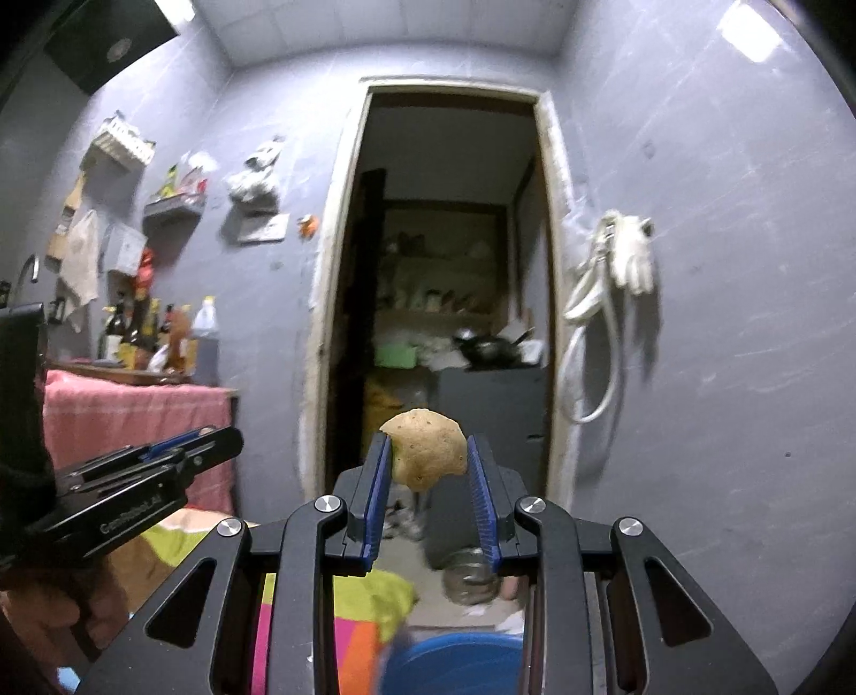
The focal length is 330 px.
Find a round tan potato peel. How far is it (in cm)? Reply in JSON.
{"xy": [426, 448], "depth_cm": 11.4}
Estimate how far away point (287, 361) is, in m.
0.859
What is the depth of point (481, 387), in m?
1.213
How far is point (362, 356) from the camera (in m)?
1.663
